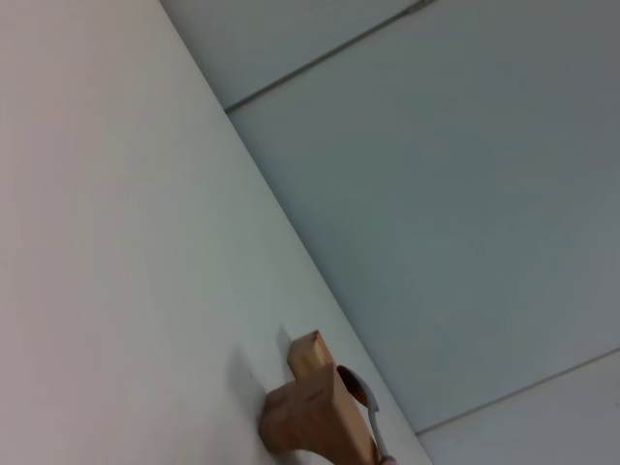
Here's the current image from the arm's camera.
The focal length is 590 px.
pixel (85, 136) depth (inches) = 7.5
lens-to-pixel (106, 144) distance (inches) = 7.9
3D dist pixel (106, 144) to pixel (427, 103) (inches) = 13.1
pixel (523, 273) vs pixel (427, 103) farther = pixel (523, 273)
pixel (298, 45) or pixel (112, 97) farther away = pixel (298, 45)
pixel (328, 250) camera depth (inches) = 21.0
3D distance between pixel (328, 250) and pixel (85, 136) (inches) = 14.2
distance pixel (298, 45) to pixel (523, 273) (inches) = 11.7
